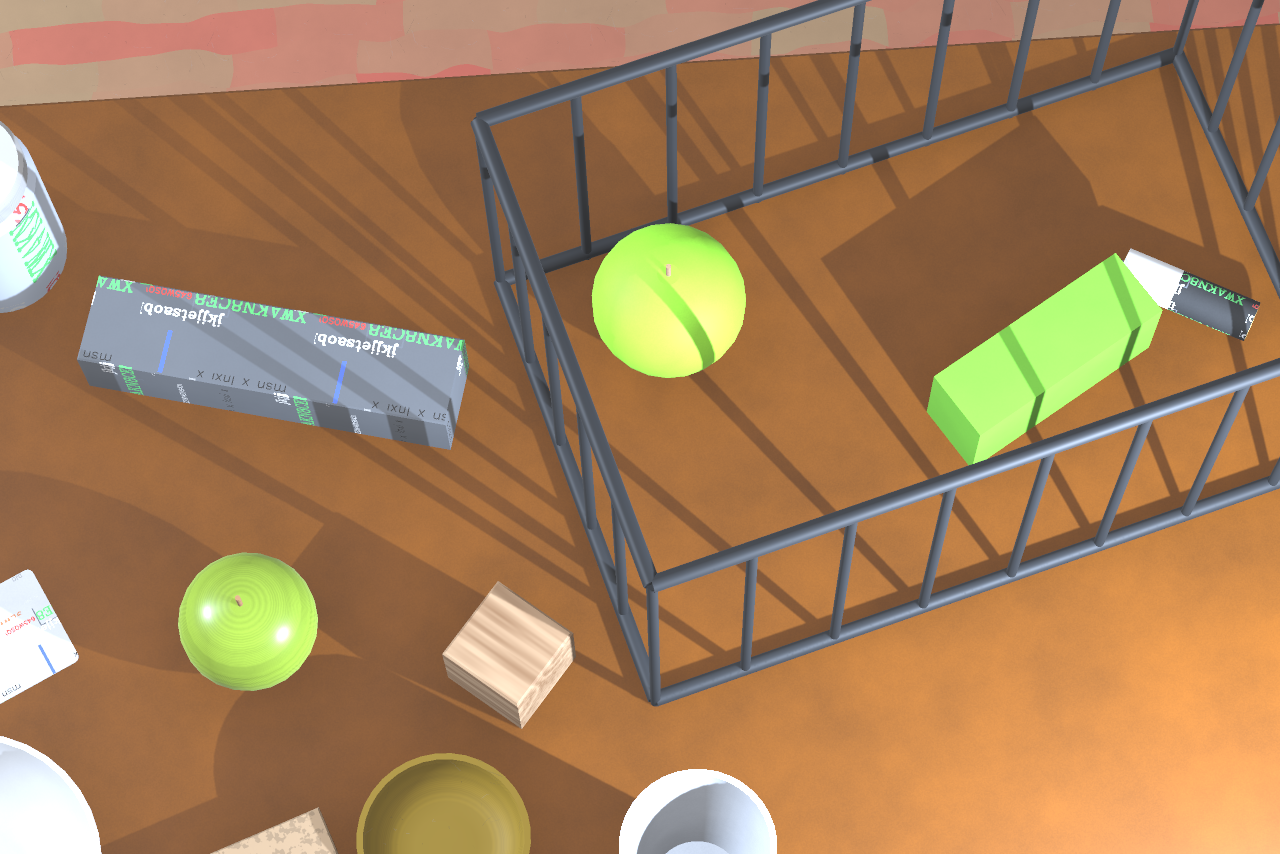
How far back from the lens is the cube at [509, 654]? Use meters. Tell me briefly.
1.58 meters.
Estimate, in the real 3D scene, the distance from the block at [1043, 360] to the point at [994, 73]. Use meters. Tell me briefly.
Roughly 0.18 meters in a straight line.
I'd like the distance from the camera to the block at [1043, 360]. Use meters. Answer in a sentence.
The block at [1043, 360] sits about 1.62 meters away.
